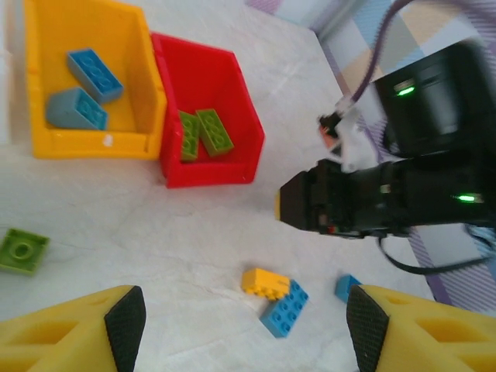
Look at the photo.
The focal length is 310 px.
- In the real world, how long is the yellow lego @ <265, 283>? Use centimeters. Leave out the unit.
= 5.7
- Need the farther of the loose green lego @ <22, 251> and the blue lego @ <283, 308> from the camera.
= blue lego
